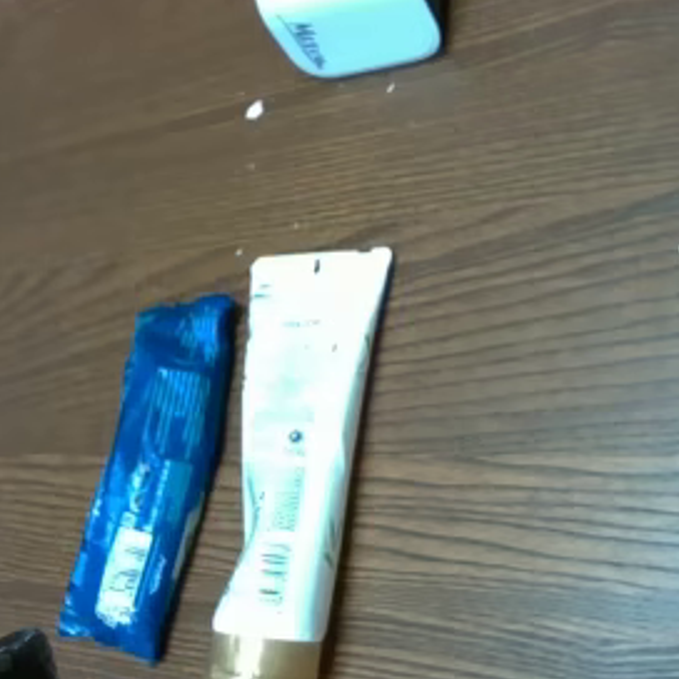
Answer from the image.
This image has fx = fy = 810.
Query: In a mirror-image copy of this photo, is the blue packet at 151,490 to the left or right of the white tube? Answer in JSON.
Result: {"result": "right"}
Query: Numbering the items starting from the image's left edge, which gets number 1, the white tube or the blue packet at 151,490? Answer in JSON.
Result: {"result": "the blue packet"}
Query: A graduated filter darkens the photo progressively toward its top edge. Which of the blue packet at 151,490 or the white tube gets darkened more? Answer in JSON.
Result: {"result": "the white tube"}
